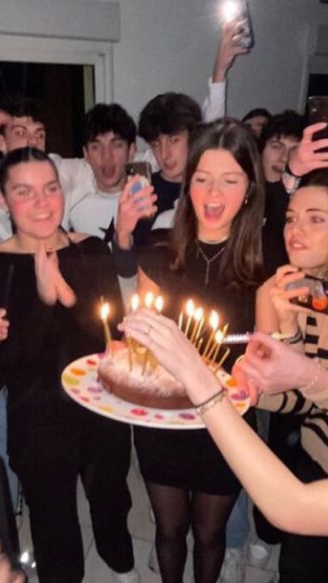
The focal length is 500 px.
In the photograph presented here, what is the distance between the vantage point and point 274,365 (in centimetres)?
138

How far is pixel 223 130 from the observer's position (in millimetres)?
2055

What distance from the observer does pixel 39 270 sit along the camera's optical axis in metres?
2.01

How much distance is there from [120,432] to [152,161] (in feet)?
7.18

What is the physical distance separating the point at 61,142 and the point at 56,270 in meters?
4.31

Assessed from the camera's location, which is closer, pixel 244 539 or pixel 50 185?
pixel 50 185

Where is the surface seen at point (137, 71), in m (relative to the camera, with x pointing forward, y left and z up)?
(5.99, 0.33, 2.62)

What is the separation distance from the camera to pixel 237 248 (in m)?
2.08

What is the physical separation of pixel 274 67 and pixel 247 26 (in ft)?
17.2

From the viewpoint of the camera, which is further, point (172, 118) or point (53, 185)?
point (172, 118)

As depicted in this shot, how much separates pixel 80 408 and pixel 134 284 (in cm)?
64

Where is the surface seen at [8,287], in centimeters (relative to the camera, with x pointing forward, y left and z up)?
(206, 65, 2)

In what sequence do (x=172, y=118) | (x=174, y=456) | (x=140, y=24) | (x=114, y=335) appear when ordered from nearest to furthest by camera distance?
(x=174, y=456)
(x=114, y=335)
(x=172, y=118)
(x=140, y=24)

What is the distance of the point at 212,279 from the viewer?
2.09 meters

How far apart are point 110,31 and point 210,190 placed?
4.23 m

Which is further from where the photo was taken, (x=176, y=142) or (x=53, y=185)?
(x=176, y=142)

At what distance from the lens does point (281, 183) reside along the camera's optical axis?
3.09 metres

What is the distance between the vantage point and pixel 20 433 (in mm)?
2029

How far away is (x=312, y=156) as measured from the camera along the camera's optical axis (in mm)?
1973

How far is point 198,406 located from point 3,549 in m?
0.64

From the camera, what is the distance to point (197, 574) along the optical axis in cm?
207

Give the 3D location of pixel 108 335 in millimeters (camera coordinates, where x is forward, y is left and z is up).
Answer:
(1776, 202, -156)

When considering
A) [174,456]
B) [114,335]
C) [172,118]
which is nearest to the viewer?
[174,456]
